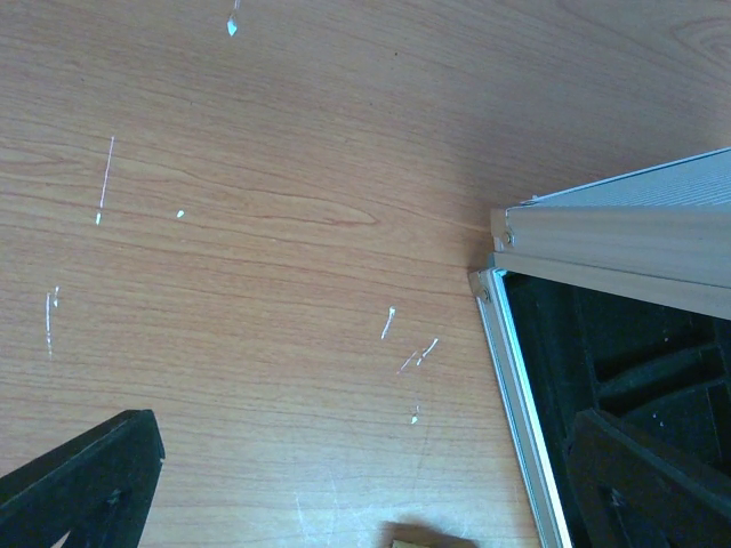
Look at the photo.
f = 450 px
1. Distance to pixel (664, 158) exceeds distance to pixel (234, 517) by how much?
Around 2.6 inches.
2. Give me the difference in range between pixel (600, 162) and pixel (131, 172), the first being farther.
Around 2.5 inches.
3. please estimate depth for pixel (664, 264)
Around 5.6 inches.
